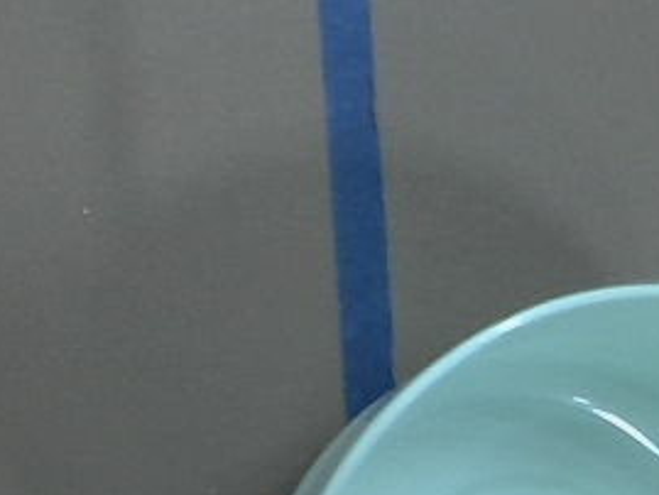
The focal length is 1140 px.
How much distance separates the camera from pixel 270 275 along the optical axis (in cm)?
20.3

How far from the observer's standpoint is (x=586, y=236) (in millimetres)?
221

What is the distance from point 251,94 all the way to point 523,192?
54mm

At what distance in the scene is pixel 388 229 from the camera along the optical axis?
0.686 feet

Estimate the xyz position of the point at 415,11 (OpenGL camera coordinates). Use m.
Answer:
(0.016, 0.043, -0.210)

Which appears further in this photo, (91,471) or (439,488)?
(439,488)

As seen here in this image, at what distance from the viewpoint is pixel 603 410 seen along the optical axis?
8.76 inches

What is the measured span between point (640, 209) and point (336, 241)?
60 millimetres

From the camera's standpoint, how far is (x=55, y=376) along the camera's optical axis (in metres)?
0.191

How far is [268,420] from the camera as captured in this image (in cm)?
20.3

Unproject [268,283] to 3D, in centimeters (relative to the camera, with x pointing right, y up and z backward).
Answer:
(-1.1, -0.6, -20.3)

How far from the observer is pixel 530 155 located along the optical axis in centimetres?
21.7

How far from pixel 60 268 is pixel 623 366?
0.327 ft

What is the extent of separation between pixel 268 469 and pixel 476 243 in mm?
55

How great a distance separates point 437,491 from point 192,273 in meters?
0.060

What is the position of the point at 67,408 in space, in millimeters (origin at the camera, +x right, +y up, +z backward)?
(-44, -27, -192)

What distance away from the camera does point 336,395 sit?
0.208 metres

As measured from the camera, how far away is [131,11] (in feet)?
0.636

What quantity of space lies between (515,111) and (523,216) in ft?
0.064
